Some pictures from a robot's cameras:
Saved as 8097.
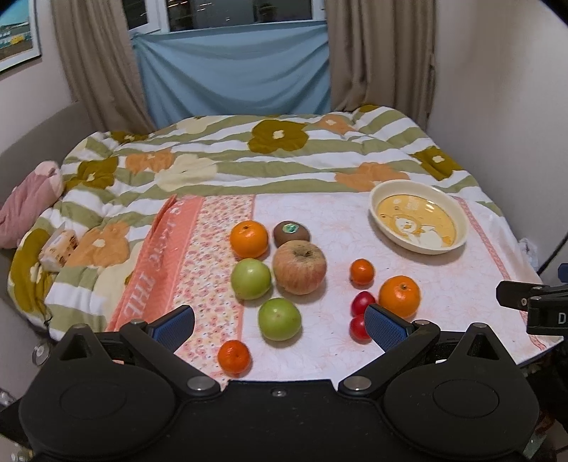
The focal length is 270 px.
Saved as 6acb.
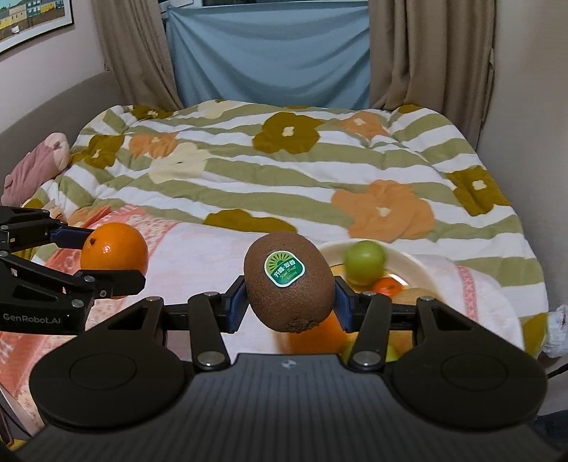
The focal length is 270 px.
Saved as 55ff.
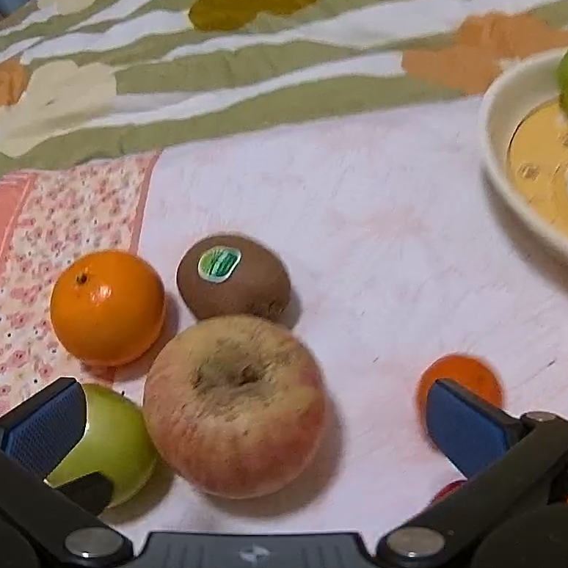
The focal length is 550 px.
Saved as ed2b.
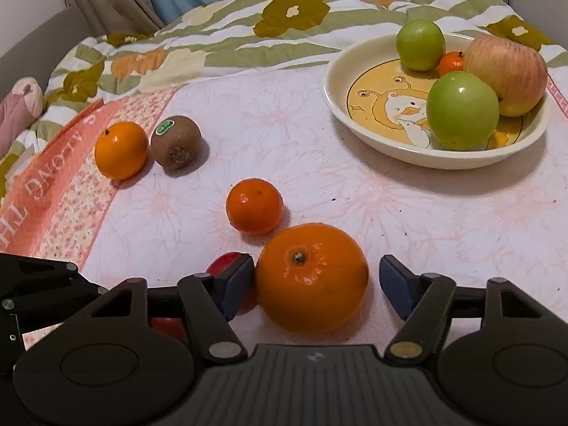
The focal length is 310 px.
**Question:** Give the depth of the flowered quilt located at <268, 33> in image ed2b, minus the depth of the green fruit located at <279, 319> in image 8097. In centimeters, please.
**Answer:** 55.2cm.

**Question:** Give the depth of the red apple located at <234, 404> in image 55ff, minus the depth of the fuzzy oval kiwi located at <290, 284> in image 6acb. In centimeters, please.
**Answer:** 6.8cm.

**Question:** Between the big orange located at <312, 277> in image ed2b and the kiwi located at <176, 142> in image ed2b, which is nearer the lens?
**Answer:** The big orange.

